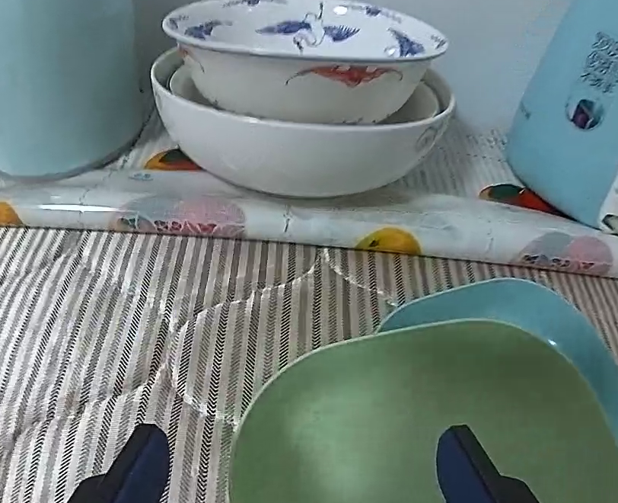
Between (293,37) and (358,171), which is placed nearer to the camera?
(358,171)

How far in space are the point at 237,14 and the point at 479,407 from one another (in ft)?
1.030

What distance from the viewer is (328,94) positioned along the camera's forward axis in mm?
231

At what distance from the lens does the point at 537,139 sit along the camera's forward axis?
323mm

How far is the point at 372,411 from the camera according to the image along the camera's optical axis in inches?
6.32

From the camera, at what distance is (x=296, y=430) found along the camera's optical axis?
0.497 feet

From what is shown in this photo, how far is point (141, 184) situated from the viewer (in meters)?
0.279

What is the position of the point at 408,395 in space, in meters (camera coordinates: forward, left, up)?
(0.164, -0.037, -0.052)

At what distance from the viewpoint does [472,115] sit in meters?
0.422

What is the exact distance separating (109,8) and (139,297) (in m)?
0.189

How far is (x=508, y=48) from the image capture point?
0.376 metres

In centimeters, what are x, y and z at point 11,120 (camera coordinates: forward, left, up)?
(26.2, 19.9, 9.5)

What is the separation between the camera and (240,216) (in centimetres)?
26.1

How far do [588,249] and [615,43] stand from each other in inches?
5.77

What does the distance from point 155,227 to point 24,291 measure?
8.6 centimetres

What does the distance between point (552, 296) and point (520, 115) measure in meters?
0.179

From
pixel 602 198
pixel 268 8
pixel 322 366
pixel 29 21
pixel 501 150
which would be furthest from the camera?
pixel 501 150

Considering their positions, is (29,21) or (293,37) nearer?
(29,21)

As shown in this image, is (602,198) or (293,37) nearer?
(602,198)

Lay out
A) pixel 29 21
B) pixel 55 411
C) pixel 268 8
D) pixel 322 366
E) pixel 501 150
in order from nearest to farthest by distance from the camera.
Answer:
pixel 322 366 < pixel 55 411 < pixel 29 21 < pixel 268 8 < pixel 501 150

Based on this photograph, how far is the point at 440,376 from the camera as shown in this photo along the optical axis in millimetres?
166

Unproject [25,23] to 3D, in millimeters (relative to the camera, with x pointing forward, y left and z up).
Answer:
(222, 168, 145)

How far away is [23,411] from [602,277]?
0.370m
